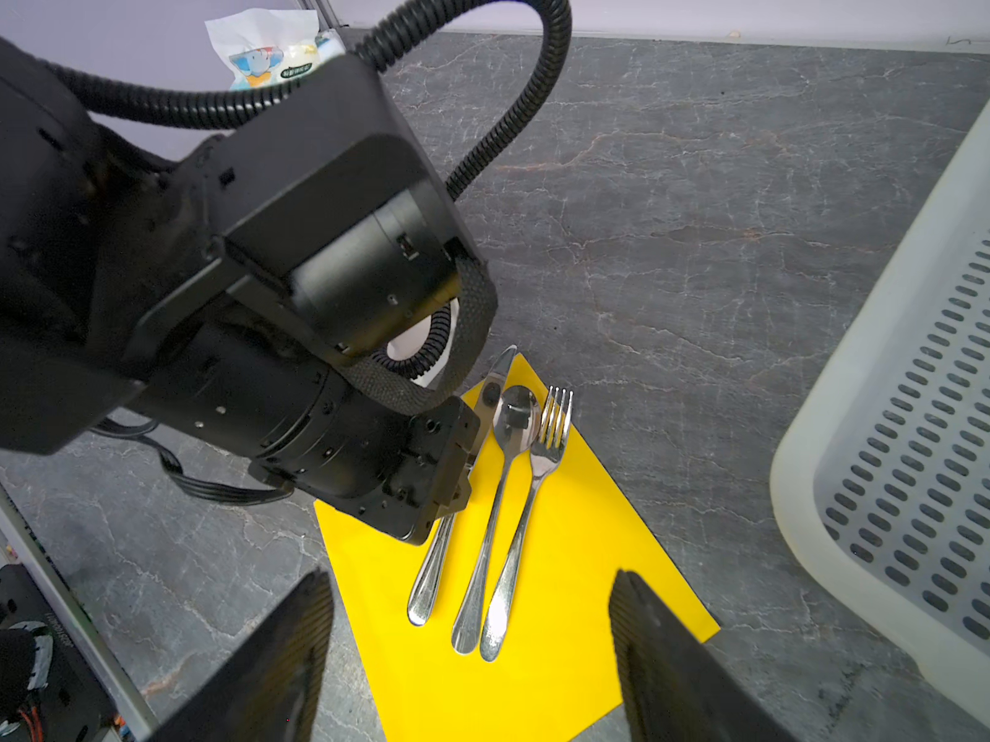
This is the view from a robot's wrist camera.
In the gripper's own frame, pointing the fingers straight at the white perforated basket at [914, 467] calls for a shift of 24.9 cm to the right and 6.8 cm down.
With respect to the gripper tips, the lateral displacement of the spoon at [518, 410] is 4.0 cm to the right.
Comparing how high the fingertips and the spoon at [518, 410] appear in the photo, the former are lower.
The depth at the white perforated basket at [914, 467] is 23.0 cm.
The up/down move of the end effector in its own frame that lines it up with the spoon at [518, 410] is 8.3 cm down.
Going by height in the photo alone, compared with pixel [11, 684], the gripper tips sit higher.
